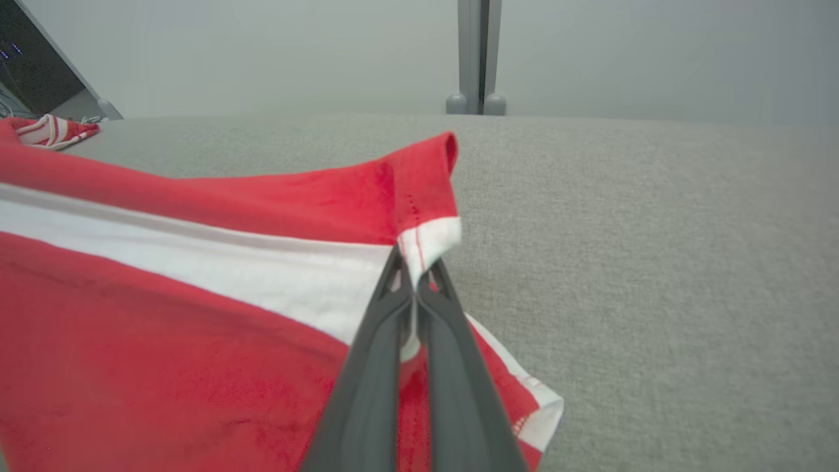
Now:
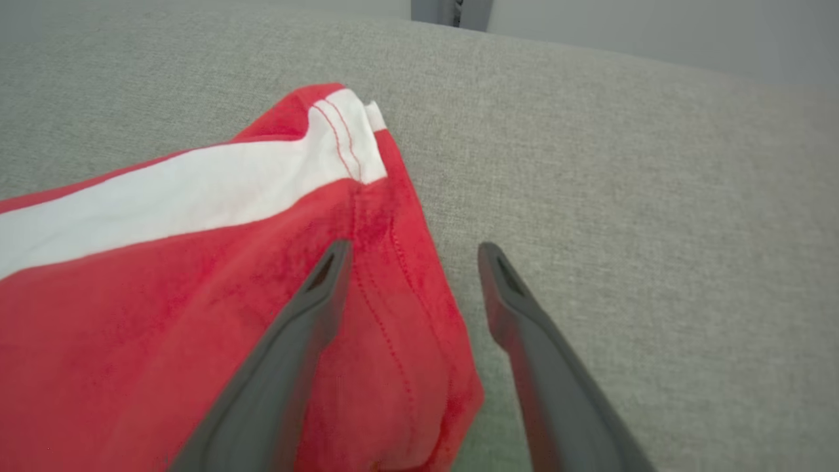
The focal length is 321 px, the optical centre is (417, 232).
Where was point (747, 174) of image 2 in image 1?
[670, 158]
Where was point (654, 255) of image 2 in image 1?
[611, 195]
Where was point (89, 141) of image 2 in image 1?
[285, 169]
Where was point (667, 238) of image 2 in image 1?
[619, 188]
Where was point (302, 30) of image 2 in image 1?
[395, 119]
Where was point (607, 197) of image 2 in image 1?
[580, 173]
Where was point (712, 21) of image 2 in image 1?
[672, 104]
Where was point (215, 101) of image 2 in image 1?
[353, 149]
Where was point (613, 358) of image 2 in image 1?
[592, 238]
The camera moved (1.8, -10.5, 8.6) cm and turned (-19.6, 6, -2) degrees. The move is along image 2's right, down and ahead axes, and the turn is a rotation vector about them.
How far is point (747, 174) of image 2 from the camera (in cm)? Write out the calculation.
Match in image 1: (670, 158)
Lens distortion: too large to triangulate
Depth by eye ~ 14.5 cm
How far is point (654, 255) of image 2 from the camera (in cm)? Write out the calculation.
Match in image 1: (611, 195)
Lens distortion: small
Without the rotation = (611, 195) rotated by (19.6, -6, 2) degrees = (587, 87)
Disparity in y = 87 - 255 = -168 px
Pixels from centre = 87 - 232 = -145 px
Depth = (focal length * move down - pixels from centre * move ahead) / disparity = (321 * (-10.5) - (-145) * 8.6) / (-168) = (-3370.5 - (-1247)) / (-168) = -2123.5 / (-168) = 12.6 cm
